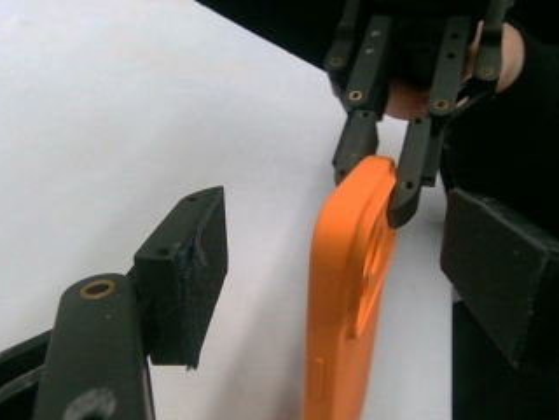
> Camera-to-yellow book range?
I don't see any yellow book in this image.
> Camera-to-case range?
10.8 centimetres
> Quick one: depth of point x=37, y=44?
34.0 centimetres
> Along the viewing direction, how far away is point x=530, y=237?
7.2 centimetres
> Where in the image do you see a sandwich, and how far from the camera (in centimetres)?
This photo doesn't show any sandwich.
